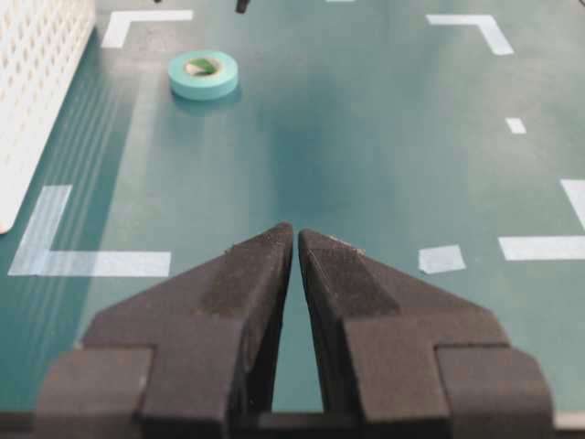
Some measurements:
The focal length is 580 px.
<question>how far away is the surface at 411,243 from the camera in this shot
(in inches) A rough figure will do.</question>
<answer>14 inches</answer>
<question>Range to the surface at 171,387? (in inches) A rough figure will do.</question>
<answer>3 inches</answer>
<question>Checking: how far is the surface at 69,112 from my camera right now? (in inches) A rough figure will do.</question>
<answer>17 inches</answer>
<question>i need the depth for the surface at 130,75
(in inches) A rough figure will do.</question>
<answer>18 inches</answer>
